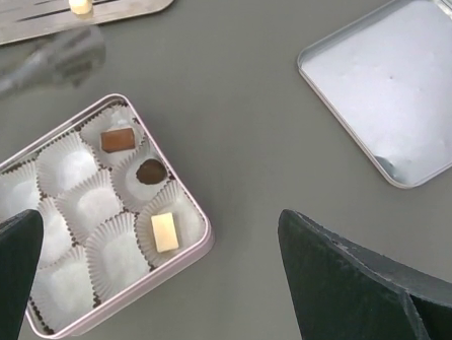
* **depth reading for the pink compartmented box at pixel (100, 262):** 38.8 cm
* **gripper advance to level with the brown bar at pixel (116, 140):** 21.5 cm
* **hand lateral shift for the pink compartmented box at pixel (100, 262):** left by 6.3 cm
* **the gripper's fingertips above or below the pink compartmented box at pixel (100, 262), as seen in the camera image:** above
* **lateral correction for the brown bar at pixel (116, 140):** left by 5.3 cm
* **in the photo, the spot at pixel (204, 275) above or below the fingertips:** below
